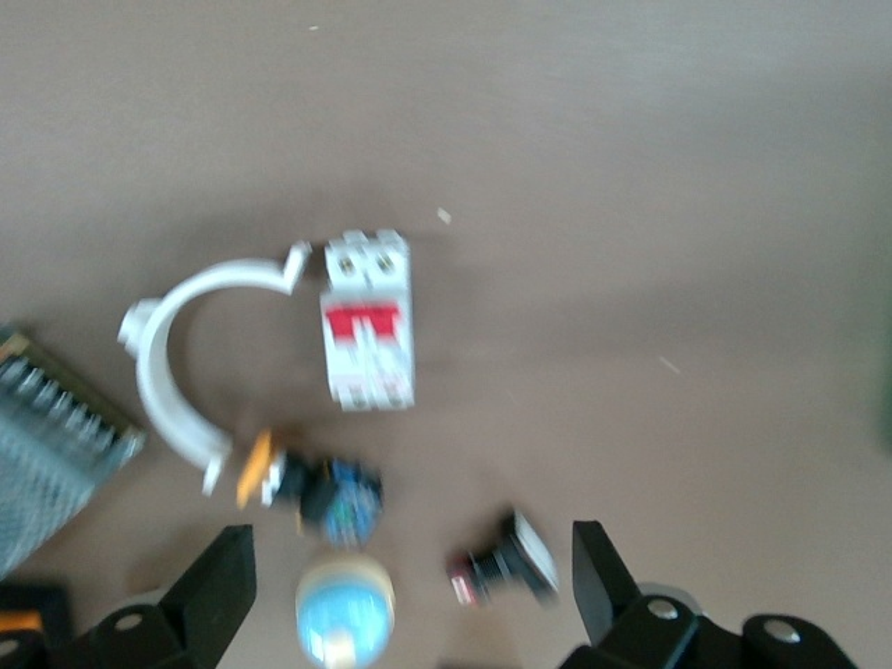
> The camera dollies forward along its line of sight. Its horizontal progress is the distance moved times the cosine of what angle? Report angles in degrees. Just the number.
70
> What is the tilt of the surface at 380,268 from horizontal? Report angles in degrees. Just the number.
34
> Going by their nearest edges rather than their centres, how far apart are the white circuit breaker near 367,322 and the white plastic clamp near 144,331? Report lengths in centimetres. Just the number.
1.6
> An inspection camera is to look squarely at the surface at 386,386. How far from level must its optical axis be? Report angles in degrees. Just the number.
58
